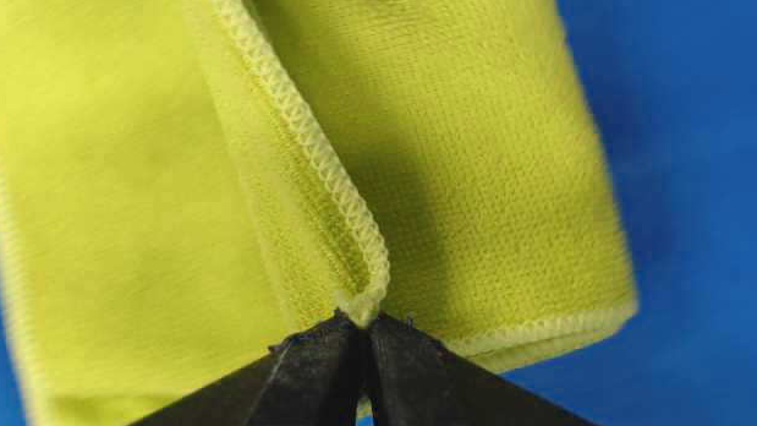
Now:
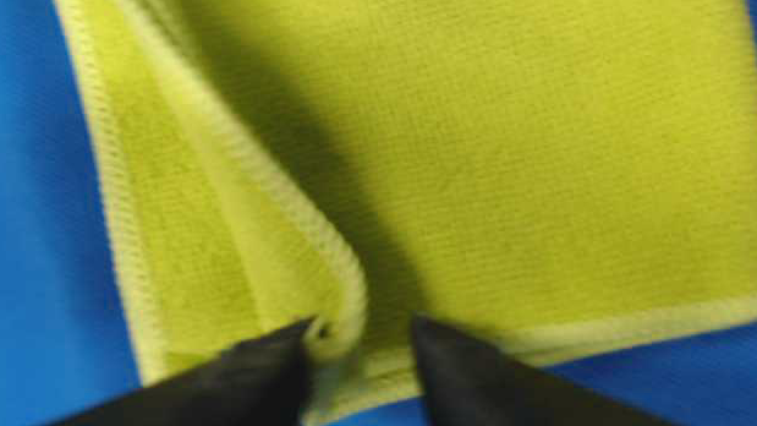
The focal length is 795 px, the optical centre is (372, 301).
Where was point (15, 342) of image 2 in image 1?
out of view
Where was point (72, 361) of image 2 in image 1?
out of view
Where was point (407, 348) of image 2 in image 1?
on the gripper
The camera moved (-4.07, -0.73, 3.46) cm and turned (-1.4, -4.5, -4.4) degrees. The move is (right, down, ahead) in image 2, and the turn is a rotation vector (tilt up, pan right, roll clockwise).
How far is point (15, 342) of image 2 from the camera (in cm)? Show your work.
In image 1: out of view, so can't triangulate
Depth ≈ 21.3 cm
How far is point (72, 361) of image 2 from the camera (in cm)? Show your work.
In image 1: out of view, so can't triangulate
Depth ≈ 20.8 cm
